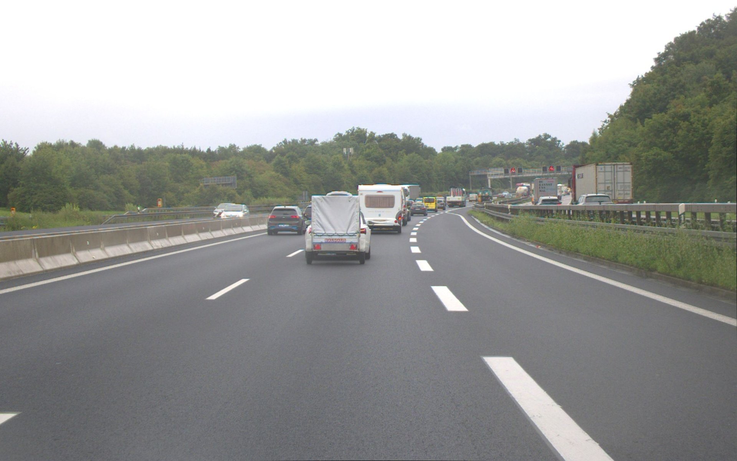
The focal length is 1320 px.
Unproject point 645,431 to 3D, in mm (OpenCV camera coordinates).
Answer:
(1922, 1407, 9065)

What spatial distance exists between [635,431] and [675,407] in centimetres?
120

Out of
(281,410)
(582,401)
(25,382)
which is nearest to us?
(281,410)

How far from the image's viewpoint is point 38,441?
8.38m

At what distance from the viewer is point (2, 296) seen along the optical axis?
22.2 meters

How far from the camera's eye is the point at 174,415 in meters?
9.79

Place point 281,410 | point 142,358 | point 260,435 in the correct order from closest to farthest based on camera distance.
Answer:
1. point 260,435
2. point 281,410
3. point 142,358

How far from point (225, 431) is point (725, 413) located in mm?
3775

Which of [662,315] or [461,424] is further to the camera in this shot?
[662,315]

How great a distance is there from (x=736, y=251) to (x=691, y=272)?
2.41 meters

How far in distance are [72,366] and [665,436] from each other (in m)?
5.91

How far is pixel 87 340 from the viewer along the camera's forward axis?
14.9m

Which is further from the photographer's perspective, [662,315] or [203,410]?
[662,315]

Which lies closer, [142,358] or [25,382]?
[25,382]

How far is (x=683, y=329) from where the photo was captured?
55.3ft

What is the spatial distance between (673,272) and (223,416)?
66.5 ft

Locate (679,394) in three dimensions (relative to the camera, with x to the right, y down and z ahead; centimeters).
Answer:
(260, 139, 1091)

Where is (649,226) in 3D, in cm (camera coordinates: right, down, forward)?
(733, 0, 3402)

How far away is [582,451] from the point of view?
8.22 metres

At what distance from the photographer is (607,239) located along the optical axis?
37643 mm

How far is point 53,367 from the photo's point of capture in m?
12.4

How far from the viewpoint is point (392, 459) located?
7.98 meters

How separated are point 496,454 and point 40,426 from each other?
3.20 m
